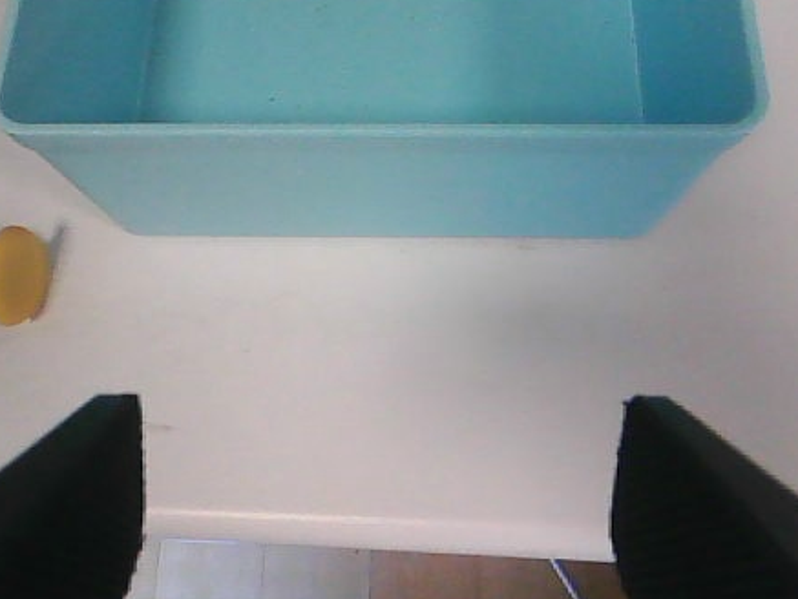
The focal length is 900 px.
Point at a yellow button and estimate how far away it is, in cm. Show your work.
Location: (13, 278)
Edges: (14, 227), (14, 324)
Span in pixels = 324 - 227 = 97 px
Actual span ≈ 3.8 cm
Depth = focal length * actual span / span in pixels = 900 * 3.8 / 97 = 35.3 cm
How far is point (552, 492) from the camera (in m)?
0.342
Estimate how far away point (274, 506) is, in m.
0.344
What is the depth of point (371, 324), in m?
0.368
